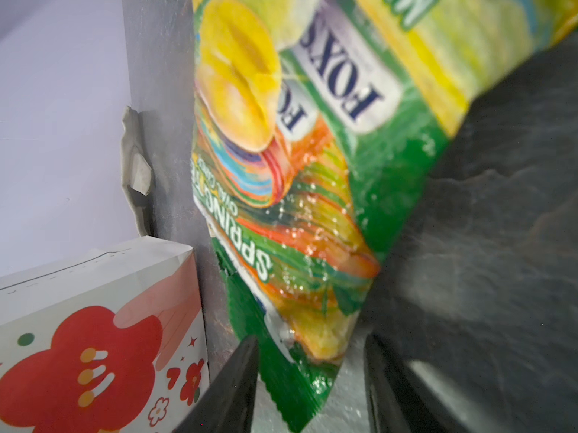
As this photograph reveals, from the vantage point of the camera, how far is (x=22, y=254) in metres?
0.555

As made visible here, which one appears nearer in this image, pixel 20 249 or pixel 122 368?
pixel 122 368

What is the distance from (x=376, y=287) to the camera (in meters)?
0.092

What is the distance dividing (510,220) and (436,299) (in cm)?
3.0

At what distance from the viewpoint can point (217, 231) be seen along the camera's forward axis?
104 mm

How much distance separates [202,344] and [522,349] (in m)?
0.275

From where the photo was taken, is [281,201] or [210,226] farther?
[210,226]

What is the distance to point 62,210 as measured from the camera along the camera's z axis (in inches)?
22.60

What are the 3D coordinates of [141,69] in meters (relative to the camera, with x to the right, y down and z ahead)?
(-0.243, -0.230, 0.431)

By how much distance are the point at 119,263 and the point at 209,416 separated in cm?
22.3

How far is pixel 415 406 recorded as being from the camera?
61 mm

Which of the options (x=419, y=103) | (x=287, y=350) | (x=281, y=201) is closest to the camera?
(x=419, y=103)

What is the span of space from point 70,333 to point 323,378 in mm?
188

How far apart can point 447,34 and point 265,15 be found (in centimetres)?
4.1

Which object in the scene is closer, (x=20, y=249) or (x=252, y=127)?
(x=252, y=127)

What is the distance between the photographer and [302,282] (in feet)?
0.222

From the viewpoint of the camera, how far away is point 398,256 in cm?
8.2

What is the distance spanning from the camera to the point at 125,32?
0.527 meters

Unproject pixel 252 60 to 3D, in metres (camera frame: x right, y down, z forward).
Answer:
(-0.009, -0.036, 0.062)

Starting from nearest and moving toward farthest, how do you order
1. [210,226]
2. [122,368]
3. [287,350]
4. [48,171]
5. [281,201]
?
[281,201] → [287,350] → [210,226] → [122,368] → [48,171]

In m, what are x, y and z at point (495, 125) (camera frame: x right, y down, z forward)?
(0.050, -0.021, 0.056)

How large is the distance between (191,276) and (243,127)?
22.2cm

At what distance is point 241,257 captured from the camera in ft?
0.293
